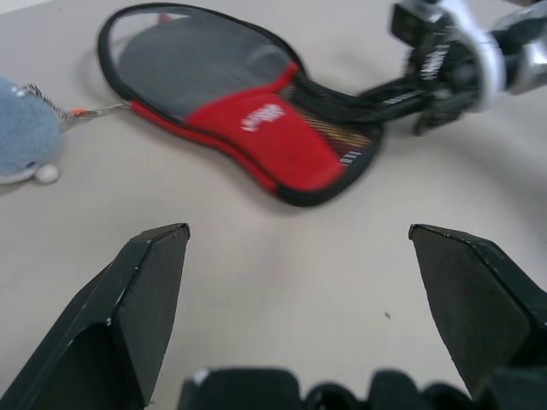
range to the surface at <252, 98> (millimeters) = 288
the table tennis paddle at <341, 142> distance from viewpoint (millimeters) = 273
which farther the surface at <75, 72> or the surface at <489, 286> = surface at <75, 72>
